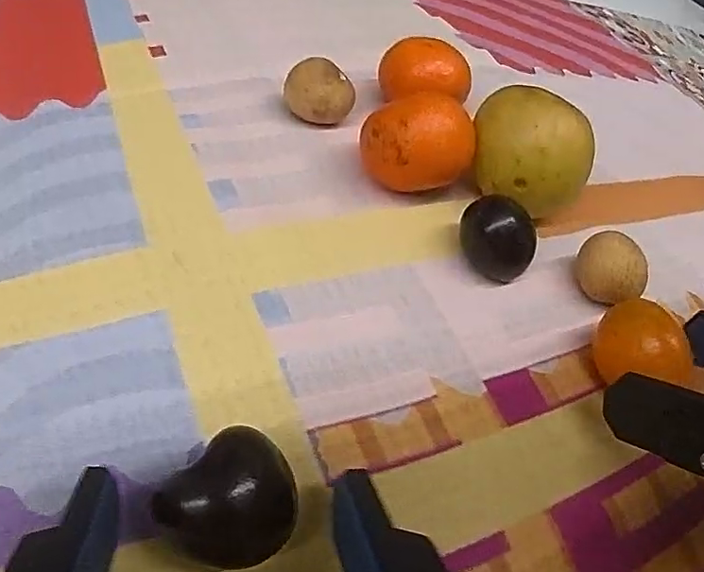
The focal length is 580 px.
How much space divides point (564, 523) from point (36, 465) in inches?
5.32

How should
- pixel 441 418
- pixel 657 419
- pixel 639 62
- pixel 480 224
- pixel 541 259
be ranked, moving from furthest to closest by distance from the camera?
pixel 639 62, pixel 541 259, pixel 480 224, pixel 441 418, pixel 657 419

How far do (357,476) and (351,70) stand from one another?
0.214 metres

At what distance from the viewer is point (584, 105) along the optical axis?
0.309m

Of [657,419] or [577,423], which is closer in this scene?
[657,419]

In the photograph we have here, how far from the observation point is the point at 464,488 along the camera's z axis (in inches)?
5.49

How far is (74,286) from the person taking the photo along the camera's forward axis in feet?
0.506

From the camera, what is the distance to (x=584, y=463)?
0.498ft

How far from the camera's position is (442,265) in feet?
0.626

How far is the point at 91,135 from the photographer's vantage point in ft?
0.669

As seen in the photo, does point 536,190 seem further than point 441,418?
Yes

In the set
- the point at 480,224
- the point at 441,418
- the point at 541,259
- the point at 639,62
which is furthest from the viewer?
the point at 639,62

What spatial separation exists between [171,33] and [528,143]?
0.193 metres

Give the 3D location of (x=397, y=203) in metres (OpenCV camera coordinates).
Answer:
(0.017, -0.029, 0.207)

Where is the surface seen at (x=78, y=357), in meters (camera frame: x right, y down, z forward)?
(-0.071, 0.018, 0.140)

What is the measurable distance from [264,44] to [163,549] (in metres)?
0.246

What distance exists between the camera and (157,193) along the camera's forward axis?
0.187 meters

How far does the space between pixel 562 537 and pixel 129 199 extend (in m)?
0.167

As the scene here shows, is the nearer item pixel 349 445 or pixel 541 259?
pixel 349 445

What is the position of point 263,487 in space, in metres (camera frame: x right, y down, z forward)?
(-0.016, 0.039, 0.107)

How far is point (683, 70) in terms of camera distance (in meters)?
0.444

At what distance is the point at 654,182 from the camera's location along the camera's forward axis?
10.61 inches
